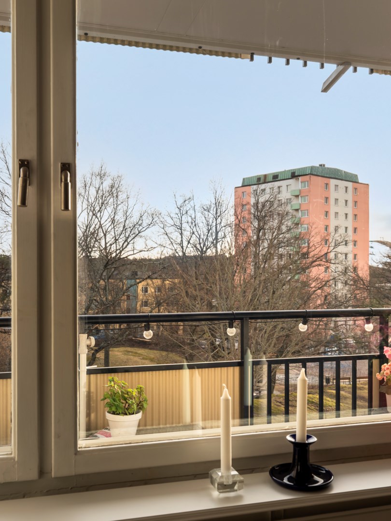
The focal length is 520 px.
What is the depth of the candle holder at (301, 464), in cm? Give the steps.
Endpoints: (269, 473), (332, 473)
Physical size ~ 13.9 cm
Size in pixels = 332 - 269 = 63 px
Distance = focal length * physical size / size in pixels = 520 * 13.9 / 63 = 114.7 cm
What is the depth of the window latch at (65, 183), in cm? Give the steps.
Endpoints: (65, 162), (65, 211)
Physical size ~ 9.8 cm
Size in pixels = 211 - 162 = 49 px
Distance = focal length * physical size / size in pixels = 520 * 9.8 / 49 = 104.0 cm
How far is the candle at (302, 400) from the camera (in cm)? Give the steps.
Endpoints: (302, 368), (300, 442)
Physical size ~ 16.3 cm
Size in pixels = sqrt((302 - 300)**2 + (442 - 368)**2) = 74 px
Distance = focal length * physical size / size in pixels = 520 * 16.3 / 74 = 114.5 cm
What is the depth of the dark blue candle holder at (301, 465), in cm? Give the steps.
Endpoints: (269, 473), (332, 473)
Physical size ~ 13.9 cm
Size in pixels = 332 - 269 = 63 px
Distance = focal length * physical size / size in pixels = 520 * 13.9 / 63 = 114.7 cm
